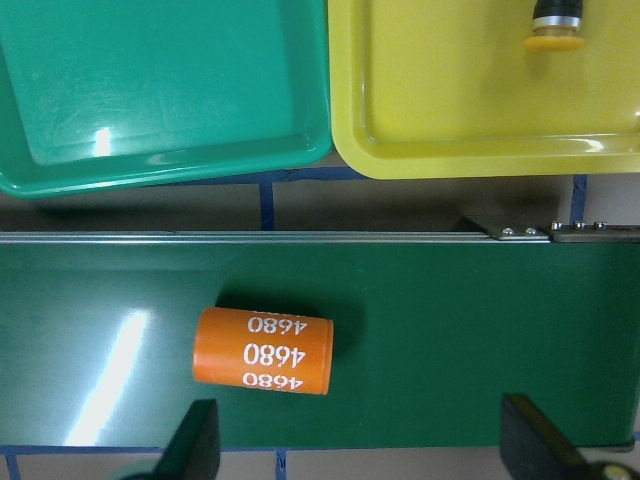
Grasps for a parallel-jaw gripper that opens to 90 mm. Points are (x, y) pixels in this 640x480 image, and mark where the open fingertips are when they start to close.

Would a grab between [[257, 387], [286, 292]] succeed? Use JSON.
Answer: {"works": true}

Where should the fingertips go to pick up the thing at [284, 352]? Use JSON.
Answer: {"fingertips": [[259, 397], [266, 279]]}

